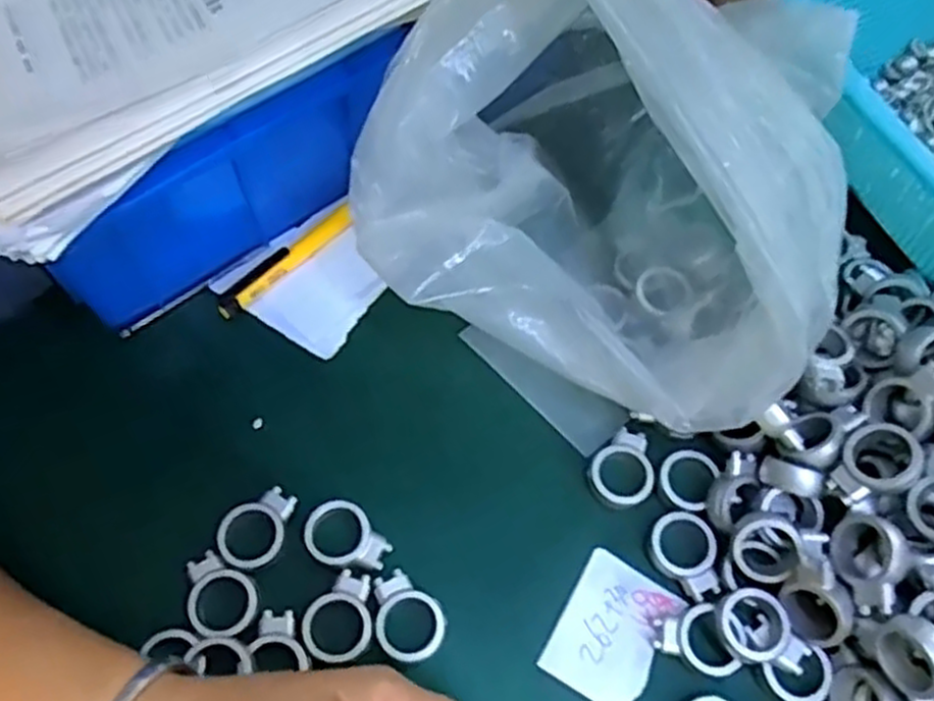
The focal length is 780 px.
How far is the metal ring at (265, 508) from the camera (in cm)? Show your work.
Edge pixels: (277, 486), (247, 571)
Real size ≈ 3.6 cm
Size in pixels = √((277 - 247)² + (571 - 486)²) = 90 px
Distance = focal length × real size / size in pixels = 780 × 3.6 / 90 = 31.2 cm
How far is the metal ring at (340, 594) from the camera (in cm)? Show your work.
Edge pixels: (343, 570), (342, 663)
Real size ≈ 3.5 cm
Size in pixels = √((343 - 342)² + (663 - 570)²) = 93 px
Distance = focal length × real size / size in pixels = 780 × 3.5 / 93 = 29.4 cm
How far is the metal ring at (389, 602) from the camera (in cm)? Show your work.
Edge pixels: (399, 568), (399, 662)
Real size ≈ 3.6 cm
Size in pixels = 662 - 568 = 94 px
Distance = focal length × real size / size in pixels = 780 × 3.6 / 94 = 29.9 cm
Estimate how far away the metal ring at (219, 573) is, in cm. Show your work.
Edge pixels: (209, 549), (209, 637)
Real size ≈ 3.3 cm
Size in pixels = 637 - 549 = 88 px
Distance = focal length × real size / size in pixels = 780 × 3.3 / 88 = 29.2 cm
